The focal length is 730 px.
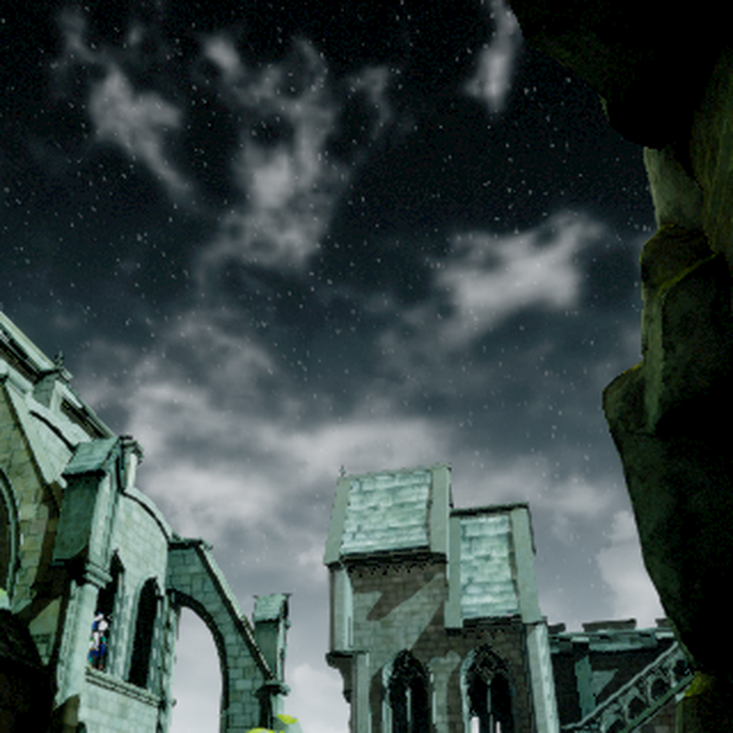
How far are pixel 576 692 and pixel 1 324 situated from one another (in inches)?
1125

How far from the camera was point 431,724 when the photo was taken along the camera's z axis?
89.3 feet

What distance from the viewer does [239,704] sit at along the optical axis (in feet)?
78.9

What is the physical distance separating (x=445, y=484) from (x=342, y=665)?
9.89m

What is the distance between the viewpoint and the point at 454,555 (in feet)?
106

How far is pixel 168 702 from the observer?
24.9 metres

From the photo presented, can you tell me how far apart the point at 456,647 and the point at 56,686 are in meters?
18.9

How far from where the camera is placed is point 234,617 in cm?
2606

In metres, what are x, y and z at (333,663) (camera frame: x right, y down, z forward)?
(-1.39, 12.61, 29.55)

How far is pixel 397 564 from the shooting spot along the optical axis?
31589mm

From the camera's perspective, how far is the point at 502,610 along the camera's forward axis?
29114 millimetres

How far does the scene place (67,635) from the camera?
47.0 feet

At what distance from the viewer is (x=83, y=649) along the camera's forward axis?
14480 millimetres

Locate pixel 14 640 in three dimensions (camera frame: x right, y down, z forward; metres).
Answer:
(-7.41, 5.73, 14.08)

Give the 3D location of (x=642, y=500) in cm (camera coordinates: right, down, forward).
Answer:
(423, 214, 1164)

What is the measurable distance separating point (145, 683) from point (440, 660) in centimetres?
1183
